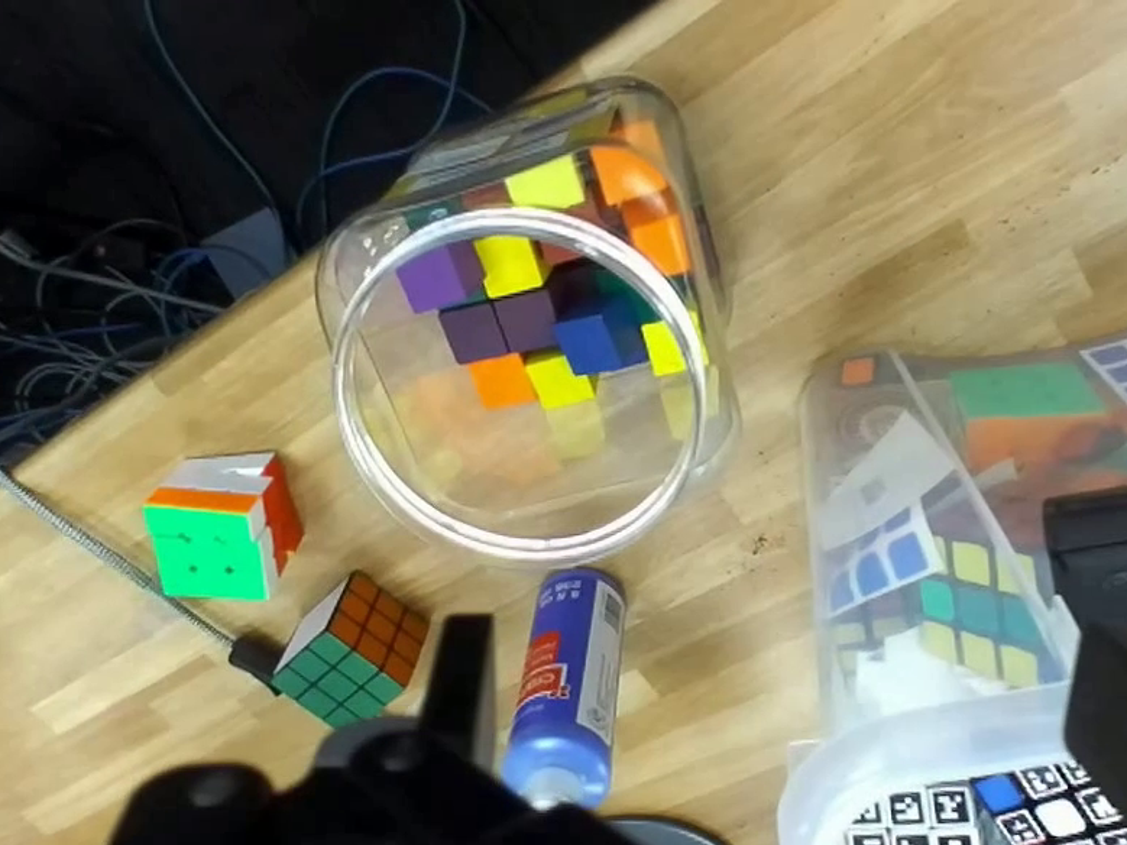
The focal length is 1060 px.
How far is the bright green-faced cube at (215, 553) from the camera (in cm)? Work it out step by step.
Physical span ≈ 5.7 cm
Edges: (155, 551), (265, 555)
Span in pixels = √((265 − 155)² + (555 − 551)²) = 110 px
Distance from the camera = focal length × physical span ÷ span in pixels = 1060 × 5.7 ÷ 110 = 54.9 cm
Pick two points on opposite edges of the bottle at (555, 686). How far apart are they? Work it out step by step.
Physical span ≈ 4.7 cm
Edges: (521, 684), (616, 692)
Span in pixels = √((616 − 521)² + (692 − 684)²) = 95 px
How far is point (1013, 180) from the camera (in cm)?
46.7
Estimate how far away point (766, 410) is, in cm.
53.4
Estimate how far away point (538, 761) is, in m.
0.471
